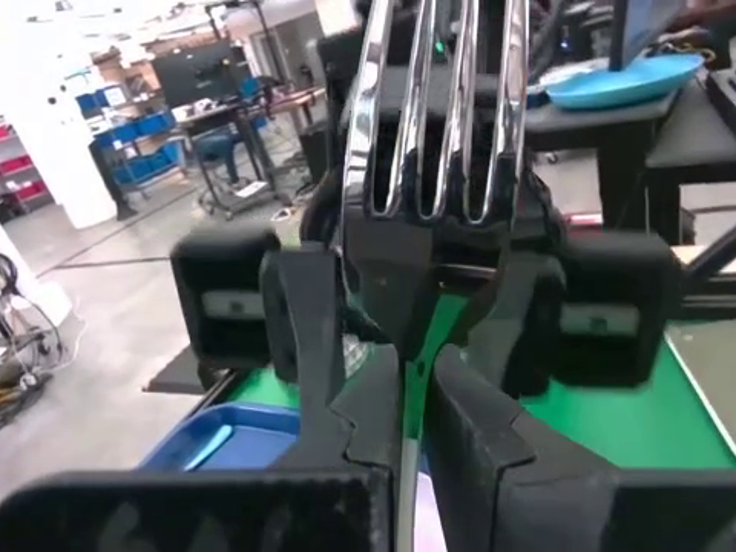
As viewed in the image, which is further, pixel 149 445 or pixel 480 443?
pixel 149 445

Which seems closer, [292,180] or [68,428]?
[68,428]

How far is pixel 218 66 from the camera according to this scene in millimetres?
5048

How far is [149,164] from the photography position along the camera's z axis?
5.871 m

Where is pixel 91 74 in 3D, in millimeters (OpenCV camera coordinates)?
(-3113, -2264, 5543)

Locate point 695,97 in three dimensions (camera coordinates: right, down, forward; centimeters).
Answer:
(72.5, -39.5, 109.6)

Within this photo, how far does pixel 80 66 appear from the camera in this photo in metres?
5.493

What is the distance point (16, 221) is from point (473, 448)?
23.939 feet

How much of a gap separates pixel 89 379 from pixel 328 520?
3468 millimetres

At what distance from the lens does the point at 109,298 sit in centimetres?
416.4

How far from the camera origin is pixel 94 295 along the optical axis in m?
4.302

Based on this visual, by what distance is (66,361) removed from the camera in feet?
10.831

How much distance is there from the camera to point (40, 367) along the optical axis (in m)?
3.269

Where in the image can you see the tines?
(460, 135)

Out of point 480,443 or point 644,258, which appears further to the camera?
point 644,258

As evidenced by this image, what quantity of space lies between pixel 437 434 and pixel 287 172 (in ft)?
18.875

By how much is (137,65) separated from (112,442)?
480.7 centimetres

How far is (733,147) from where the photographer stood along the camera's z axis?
0.810m
